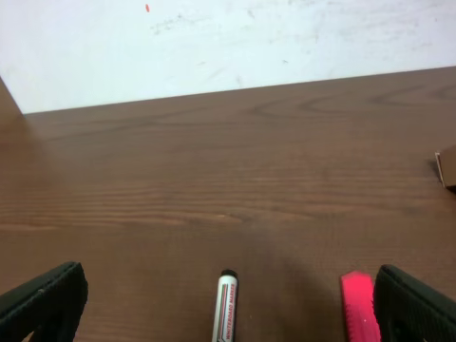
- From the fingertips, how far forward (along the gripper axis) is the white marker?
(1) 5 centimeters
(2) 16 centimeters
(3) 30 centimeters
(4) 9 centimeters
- 4
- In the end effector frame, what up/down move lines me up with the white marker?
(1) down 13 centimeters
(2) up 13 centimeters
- 1
